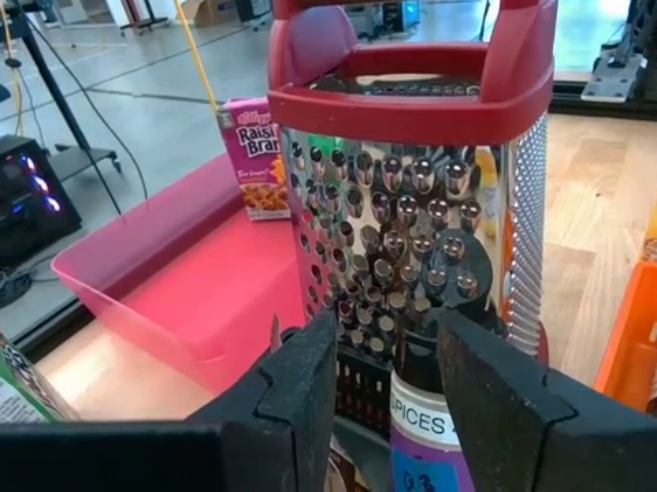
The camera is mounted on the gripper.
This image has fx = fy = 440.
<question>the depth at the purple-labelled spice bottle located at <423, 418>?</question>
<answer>167mm</answer>
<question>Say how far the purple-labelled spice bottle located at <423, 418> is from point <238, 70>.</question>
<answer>4308mm</answer>
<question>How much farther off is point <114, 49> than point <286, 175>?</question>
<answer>4993mm</answer>
